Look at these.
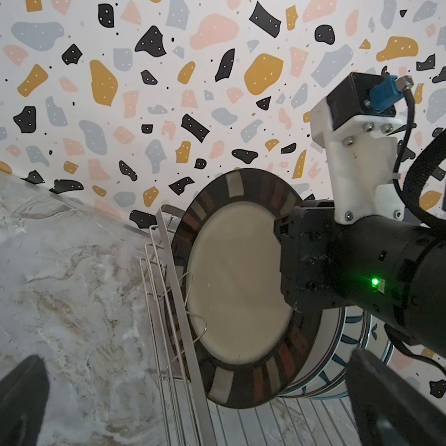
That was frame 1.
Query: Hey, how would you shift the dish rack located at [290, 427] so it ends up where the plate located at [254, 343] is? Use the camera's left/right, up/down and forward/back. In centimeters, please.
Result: left: 7.1 cm / up: 15.6 cm / back: 11.2 cm
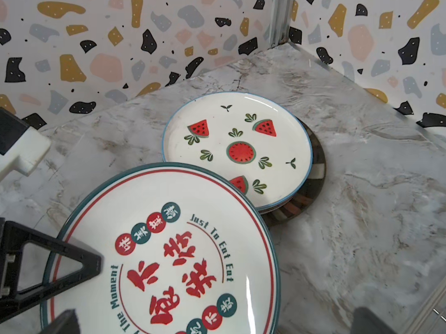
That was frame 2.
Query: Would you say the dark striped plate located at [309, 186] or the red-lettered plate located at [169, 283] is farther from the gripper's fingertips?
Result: the dark striped plate
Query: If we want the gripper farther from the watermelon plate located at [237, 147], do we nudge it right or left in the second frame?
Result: left
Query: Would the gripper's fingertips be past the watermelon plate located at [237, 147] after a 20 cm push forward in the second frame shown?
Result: no
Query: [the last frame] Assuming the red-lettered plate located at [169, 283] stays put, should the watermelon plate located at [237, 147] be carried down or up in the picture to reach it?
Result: down
